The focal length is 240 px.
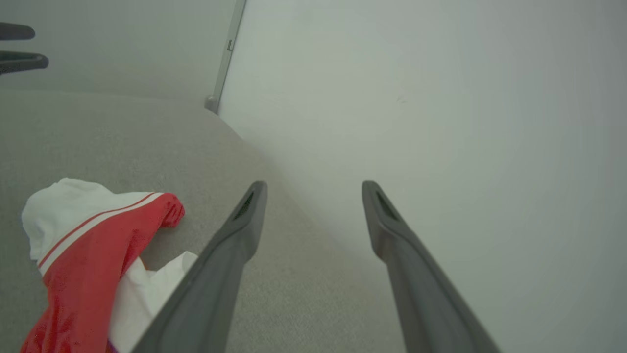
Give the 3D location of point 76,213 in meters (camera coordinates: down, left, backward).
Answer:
(0.040, 0.239, -0.229)

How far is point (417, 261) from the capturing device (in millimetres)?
68

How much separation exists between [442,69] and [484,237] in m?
0.33

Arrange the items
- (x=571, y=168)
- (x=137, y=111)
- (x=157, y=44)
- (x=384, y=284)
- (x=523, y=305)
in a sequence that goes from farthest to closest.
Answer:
(x=157, y=44)
(x=384, y=284)
(x=137, y=111)
(x=523, y=305)
(x=571, y=168)

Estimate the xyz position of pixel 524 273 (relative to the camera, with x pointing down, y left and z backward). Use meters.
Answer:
(0.171, -0.362, -0.391)

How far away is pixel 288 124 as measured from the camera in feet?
2.41

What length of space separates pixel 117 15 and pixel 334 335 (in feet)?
2.90

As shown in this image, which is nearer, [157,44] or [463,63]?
[463,63]

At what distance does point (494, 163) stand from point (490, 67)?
0.17m

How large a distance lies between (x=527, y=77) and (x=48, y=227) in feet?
2.17

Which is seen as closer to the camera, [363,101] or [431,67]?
[431,67]

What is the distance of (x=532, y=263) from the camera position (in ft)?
1.26

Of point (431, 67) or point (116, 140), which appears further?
point (431, 67)

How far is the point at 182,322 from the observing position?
5.5 cm

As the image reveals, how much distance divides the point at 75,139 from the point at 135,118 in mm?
122

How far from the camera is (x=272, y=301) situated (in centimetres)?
28.9

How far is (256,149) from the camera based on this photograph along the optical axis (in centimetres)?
85.1

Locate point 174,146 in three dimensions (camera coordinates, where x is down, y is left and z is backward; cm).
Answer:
(-4.9, 25.6, -43.5)

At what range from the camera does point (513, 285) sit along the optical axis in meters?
0.40

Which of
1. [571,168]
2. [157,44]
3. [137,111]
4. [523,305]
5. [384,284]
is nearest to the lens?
[571,168]

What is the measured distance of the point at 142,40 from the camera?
0.67m

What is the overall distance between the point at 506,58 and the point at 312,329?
51.7 centimetres

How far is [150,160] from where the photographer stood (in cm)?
38.0
